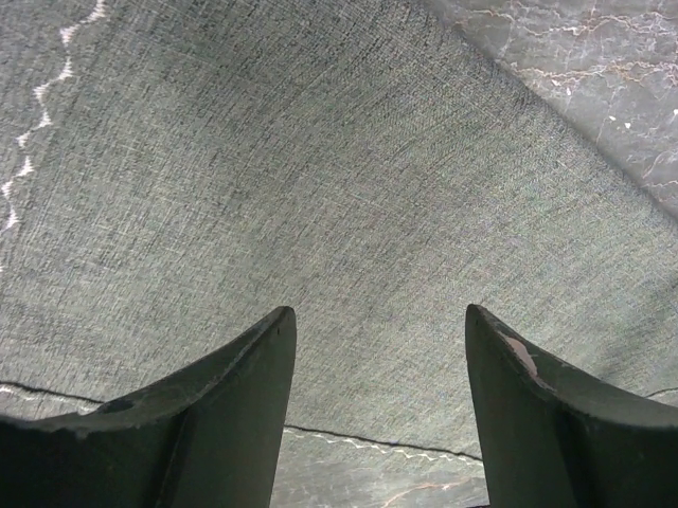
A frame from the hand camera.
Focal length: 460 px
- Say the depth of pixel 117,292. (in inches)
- 7.9 in.
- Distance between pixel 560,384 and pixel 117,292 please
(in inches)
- 7.1 in.
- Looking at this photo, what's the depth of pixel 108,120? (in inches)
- 6.2 in.
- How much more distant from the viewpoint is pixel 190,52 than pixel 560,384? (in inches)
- 2.9 in.
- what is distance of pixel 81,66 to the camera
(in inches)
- 5.8 in.
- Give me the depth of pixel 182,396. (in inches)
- 3.1 in.
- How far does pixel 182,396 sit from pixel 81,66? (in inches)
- 4.7 in.
